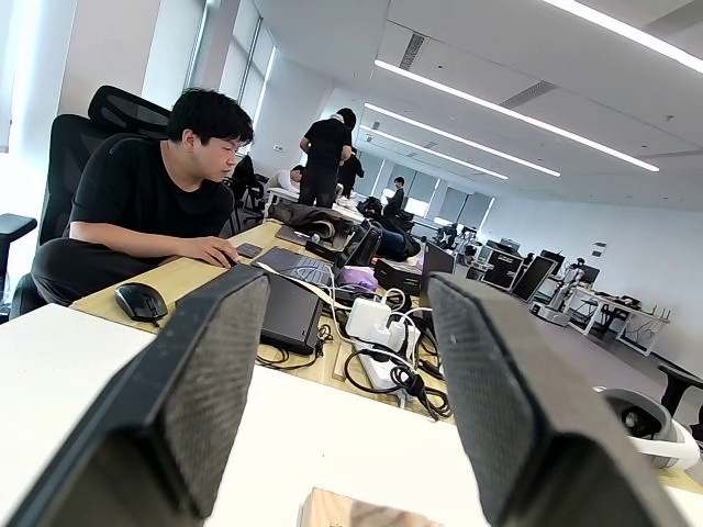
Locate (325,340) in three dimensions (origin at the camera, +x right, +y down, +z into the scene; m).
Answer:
(-0.049, 0.142, 0.686)

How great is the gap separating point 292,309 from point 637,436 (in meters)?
0.761

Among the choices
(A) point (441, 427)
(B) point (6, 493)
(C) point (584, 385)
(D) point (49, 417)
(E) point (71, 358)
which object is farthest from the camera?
(A) point (441, 427)

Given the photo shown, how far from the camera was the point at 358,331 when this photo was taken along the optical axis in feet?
2.242

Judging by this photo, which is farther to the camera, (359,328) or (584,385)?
(359,328)

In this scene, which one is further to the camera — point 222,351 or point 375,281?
point 375,281

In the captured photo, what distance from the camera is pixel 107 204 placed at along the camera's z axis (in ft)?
2.900

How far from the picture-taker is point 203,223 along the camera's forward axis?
1114mm

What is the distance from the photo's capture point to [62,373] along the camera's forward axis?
1.209ft

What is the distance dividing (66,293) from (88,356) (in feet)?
1.517

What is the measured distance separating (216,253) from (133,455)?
2.982 feet

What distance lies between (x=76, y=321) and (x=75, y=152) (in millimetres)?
1025

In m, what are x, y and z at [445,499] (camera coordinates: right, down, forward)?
(0.112, 0.264, 0.388)

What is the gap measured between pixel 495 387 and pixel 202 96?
1125 millimetres

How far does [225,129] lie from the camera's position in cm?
97.7

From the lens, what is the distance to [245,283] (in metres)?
0.082

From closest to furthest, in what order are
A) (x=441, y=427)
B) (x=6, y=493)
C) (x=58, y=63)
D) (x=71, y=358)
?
(x=6, y=493), (x=71, y=358), (x=441, y=427), (x=58, y=63)

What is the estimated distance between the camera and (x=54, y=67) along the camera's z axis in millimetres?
1125

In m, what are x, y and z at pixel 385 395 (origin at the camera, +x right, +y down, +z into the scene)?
(0.061, 0.212, 0.569)

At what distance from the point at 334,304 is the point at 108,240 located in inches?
23.10

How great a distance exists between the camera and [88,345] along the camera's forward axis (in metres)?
0.427

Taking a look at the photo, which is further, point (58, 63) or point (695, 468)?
point (58, 63)

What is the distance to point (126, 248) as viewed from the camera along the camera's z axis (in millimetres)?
846
